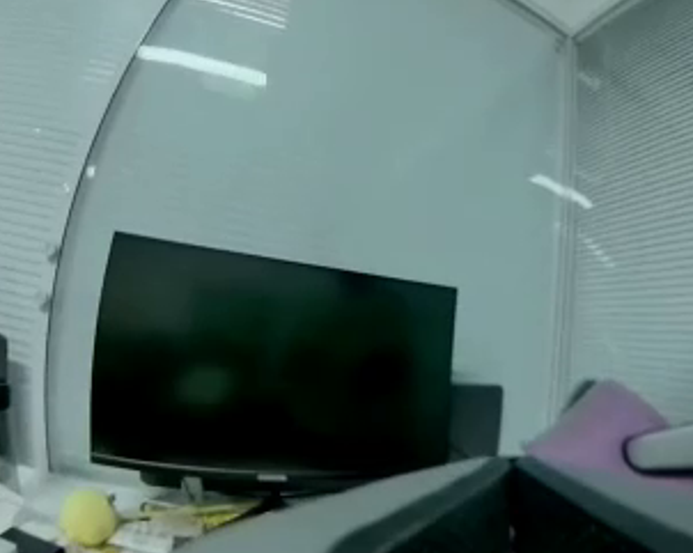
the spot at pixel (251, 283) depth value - 25.5 in
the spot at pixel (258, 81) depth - 33.8 in
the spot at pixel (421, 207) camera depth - 36.2 in
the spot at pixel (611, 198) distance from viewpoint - 32.4 in
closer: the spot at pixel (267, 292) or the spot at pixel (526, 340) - the spot at pixel (267, 292)
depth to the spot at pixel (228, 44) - 33.5 in
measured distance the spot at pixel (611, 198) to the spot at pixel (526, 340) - 20.9 in
